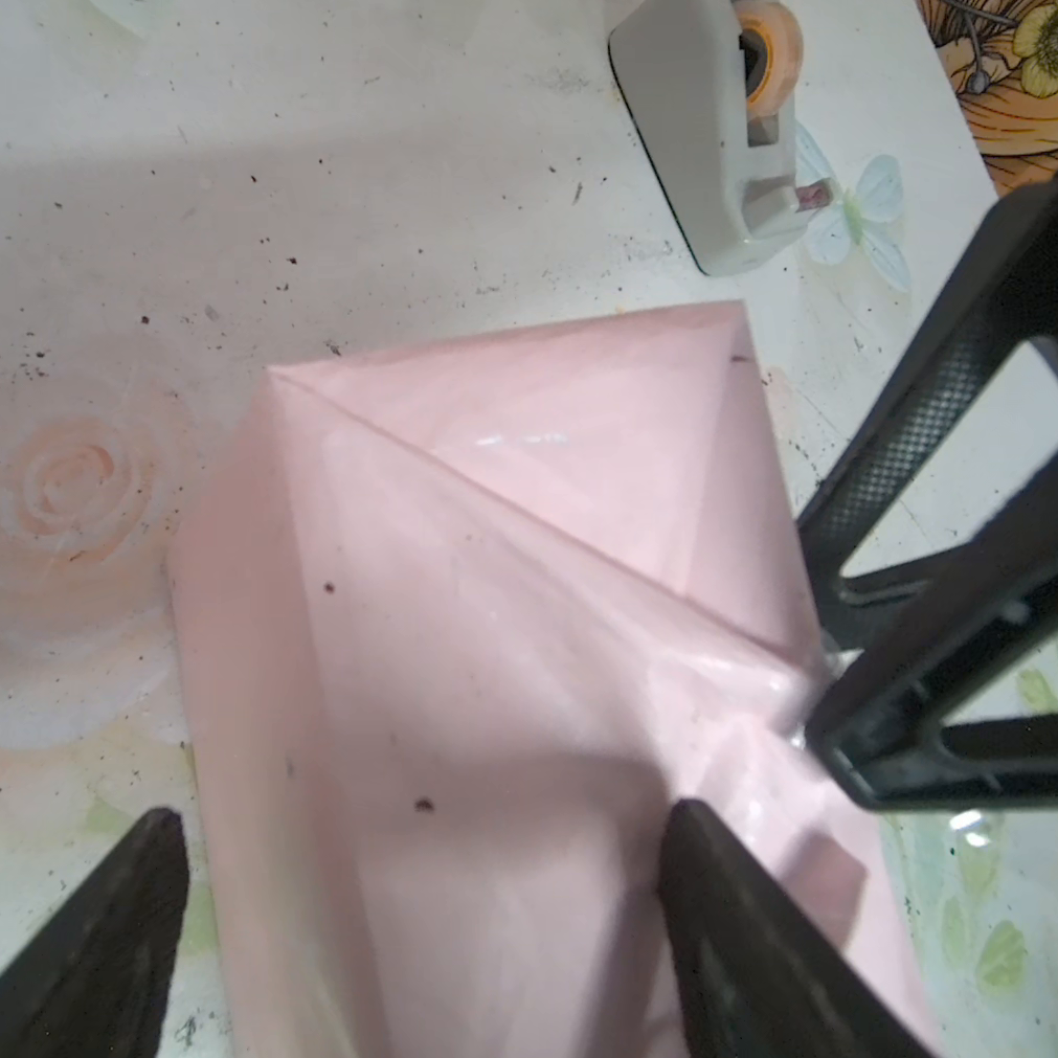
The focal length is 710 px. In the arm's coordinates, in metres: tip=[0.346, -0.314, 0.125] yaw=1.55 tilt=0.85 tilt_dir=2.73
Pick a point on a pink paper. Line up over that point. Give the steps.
Pink paper: at (497, 612)
Going straight down, the gripper lands at: (421, 856)
Gap right in the picture ≈ 0.002 m
Gap up in the picture ≈ 0.028 m
Picture right, in the arm's axes = (cos(yaw), sin(yaw)) = (cos(1.55), sin(1.55)) = (0.021, 1.000)
Picture up, in the arm's axes = (-sin(yaw), cos(yaw)) = (-1.000, 0.021)
Move = gap right * picture right + gap up * picture up = 0.002 * (0.021, 1.000) + 0.028 * (-1.000, 0.021) = (-0.028, 0.003) m
New position = tip + move = (0.346, -0.314) + (-0.028, 0.003) = (0.318, -0.311) m
Distance to move = sqrt((-0.028)^2 + 0.003^2) = 0.028 m
Lined up to begin with (within 0.02 m)? 0.028 >= 0.02, so no
